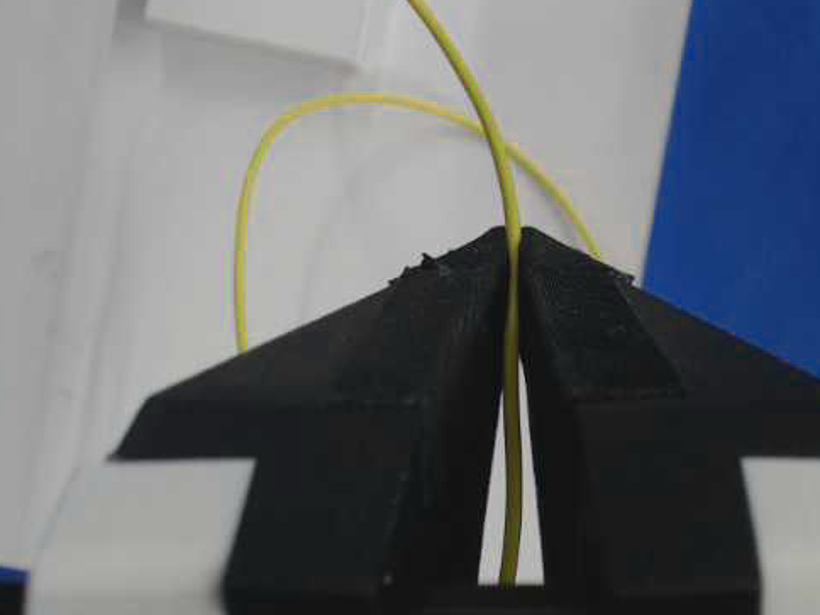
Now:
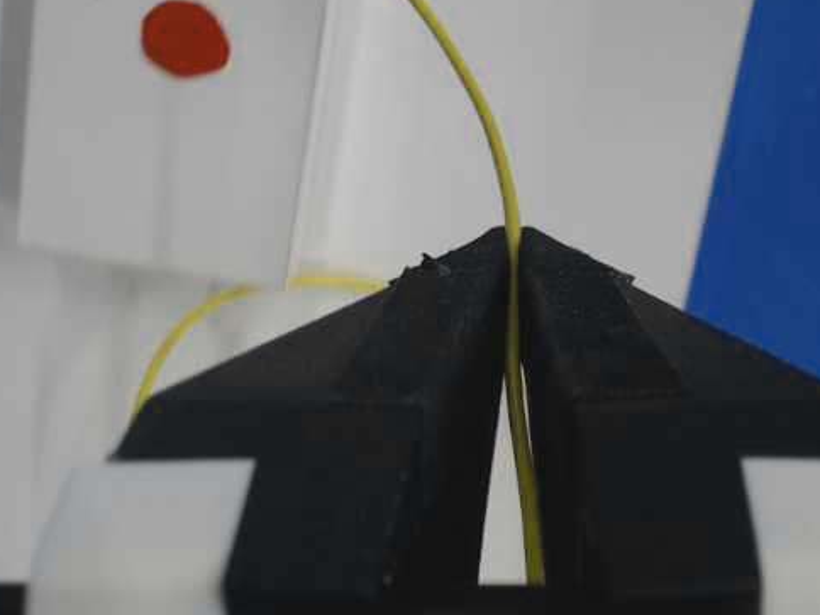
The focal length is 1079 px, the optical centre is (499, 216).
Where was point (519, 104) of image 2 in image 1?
out of view
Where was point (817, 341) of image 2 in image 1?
[780, 162]
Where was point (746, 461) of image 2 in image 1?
on the gripper
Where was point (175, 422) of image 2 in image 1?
on the gripper
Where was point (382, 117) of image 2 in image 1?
out of view
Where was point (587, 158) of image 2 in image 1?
out of view
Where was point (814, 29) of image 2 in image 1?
out of view
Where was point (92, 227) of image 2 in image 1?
[207, 5]
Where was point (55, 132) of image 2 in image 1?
out of view
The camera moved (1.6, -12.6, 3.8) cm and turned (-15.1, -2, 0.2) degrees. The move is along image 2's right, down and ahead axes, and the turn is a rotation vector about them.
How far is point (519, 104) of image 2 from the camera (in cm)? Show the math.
Same point in image 1: out of view, so can't triangulate
Depth: about 23.4 cm
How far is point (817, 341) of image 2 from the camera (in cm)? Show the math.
Same point in image 1: (780, 162)
Lens distortion: small
Corrected for the turn = (780, 162) rotated by (15.1, 2, -0.2) degrees = (835, -137)
Disparity in y = -137 - 341 = -478 px
Pixels from centre = -137 - 216 = -353 px
Depth = (focal length * move down - pixels from centre * move ahead) / disparity = (1079 * (-12.6) - (-353) * 3.8) / (-478) = (-13595.4 - (-1341.4)) / (-478) = -12254 / (-478) = 25.6 cm
